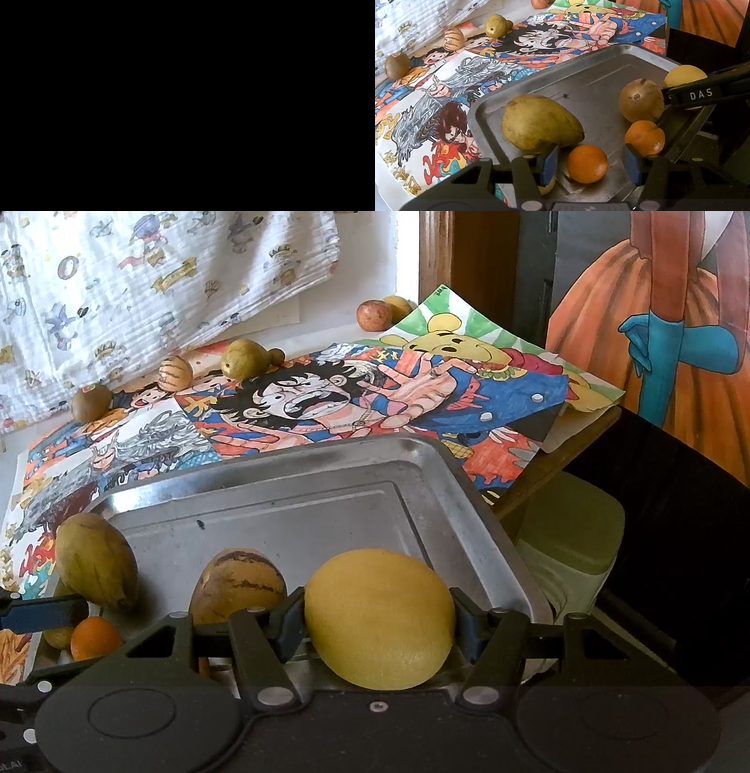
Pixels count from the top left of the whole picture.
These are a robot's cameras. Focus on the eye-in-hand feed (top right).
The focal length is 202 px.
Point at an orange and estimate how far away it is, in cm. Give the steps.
Position in the image: (587, 163)
Endpoints: (567, 156), (606, 173)
Span in pixels = sqrt((606 - 567)**2 + (173 - 156)**2) = 43 px
Actual span ~ 3.5 cm
Depth = focal length * actual span / span in pixels = 202 * 3.5 / 43 = 16.4 cm
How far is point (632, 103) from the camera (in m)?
0.200
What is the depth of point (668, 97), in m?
0.198
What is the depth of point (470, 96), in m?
0.235
